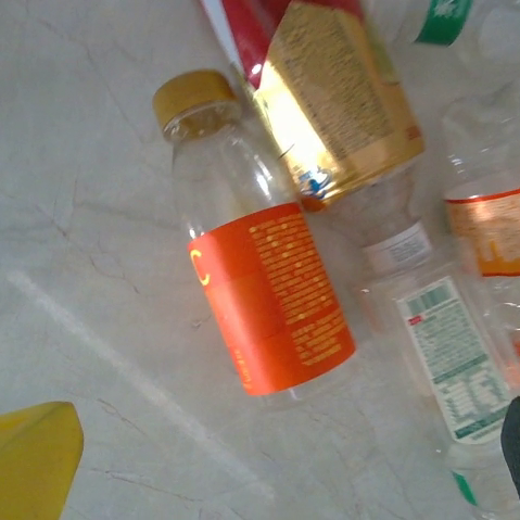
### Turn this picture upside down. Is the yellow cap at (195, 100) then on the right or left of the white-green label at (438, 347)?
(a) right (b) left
a

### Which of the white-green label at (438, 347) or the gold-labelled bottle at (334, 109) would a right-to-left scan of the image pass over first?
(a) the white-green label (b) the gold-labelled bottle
a

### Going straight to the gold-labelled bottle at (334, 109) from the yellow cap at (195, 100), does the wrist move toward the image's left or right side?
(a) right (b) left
a

